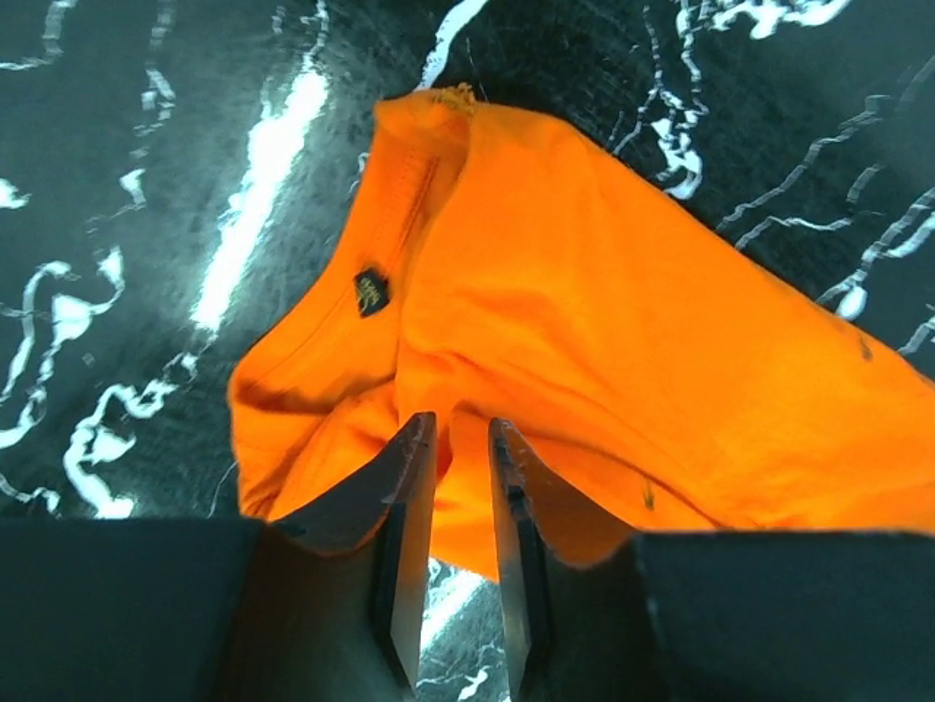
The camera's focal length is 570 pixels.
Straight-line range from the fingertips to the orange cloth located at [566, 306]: 8.5 cm.
